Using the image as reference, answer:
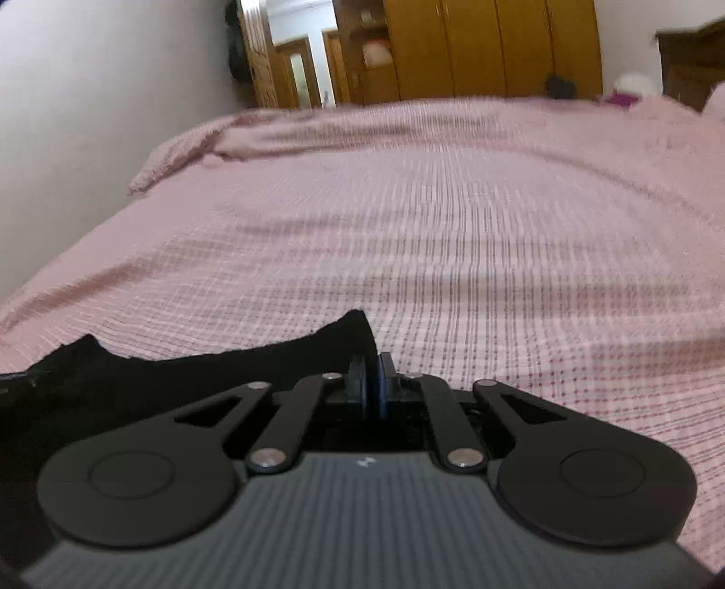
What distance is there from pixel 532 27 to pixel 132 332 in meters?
2.751

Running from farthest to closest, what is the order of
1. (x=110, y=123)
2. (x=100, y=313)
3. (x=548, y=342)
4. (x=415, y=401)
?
(x=110, y=123)
(x=100, y=313)
(x=548, y=342)
(x=415, y=401)

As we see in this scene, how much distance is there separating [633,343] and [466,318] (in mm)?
116

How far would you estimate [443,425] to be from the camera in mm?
68

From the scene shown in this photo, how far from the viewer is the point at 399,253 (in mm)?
293

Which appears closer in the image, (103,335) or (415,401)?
(415,401)

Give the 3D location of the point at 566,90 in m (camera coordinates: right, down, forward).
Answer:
(1.425, -1.385, 1.812)

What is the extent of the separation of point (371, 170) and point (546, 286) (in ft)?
1.247

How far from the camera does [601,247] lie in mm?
243

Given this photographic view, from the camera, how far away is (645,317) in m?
0.167

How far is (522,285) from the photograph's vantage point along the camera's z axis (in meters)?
0.221

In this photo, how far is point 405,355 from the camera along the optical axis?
0.202 m

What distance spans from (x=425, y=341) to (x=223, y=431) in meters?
0.163

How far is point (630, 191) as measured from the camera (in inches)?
13.19

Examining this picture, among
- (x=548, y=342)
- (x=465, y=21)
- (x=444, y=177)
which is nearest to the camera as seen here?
(x=548, y=342)

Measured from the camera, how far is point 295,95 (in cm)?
289.9

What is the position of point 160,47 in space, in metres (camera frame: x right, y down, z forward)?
(-1.467, -1.672, 1.596)

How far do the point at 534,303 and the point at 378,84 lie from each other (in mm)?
2686

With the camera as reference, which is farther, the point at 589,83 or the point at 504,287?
the point at 589,83

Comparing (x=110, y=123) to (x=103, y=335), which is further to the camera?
(x=110, y=123)

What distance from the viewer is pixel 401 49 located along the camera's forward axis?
207.1 centimetres

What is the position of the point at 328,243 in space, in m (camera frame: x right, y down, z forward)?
(-0.039, -0.040, 0.332)

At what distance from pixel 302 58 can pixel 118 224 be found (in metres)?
3.066
